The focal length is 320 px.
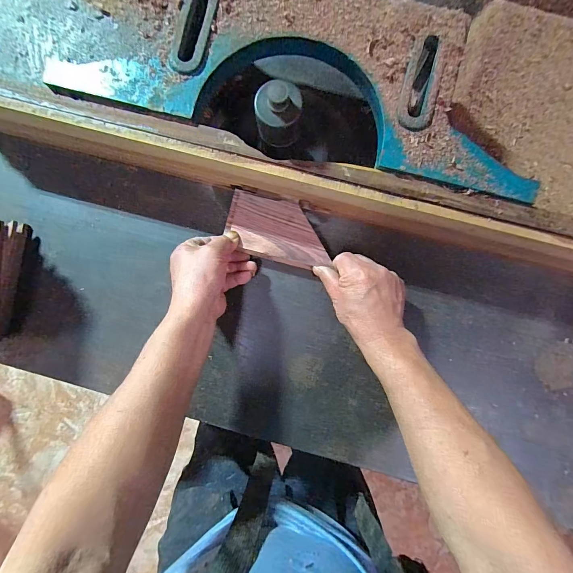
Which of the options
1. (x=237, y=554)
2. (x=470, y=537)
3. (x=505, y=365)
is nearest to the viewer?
(x=470, y=537)

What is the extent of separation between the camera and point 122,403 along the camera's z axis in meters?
0.28

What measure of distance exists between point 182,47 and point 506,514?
1.702 ft

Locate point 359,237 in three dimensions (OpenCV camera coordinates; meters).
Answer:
(0.099, -0.066, 0.433)

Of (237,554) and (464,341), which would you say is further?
(464,341)

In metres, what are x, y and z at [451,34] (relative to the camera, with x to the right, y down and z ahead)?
(0.168, -0.256, 0.323)

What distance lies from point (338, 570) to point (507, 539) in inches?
6.70

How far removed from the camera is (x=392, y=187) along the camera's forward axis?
0.33 meters

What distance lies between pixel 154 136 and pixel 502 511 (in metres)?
0.47

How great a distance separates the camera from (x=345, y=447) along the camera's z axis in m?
0.43

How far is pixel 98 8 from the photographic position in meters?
0.45

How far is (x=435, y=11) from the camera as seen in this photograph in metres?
0.33

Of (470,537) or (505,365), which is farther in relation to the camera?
(505,365)

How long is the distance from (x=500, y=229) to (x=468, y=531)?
281mm

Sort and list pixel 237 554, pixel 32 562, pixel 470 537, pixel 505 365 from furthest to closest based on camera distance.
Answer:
pixel 505 365 > pixel 237 554 > pixel 470 537 > pixel 32 562

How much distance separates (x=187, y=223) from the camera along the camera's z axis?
455mm

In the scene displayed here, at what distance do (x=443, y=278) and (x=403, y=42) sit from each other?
0.911 feet

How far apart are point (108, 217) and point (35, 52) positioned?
0.862 feet

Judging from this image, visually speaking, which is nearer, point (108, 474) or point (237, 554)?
point (108, 474)

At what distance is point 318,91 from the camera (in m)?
0.45

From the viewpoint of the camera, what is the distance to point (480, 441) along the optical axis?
0.923 ft

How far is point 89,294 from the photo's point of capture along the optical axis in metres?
0.44

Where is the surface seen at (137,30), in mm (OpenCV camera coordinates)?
(-212, -364, 451)
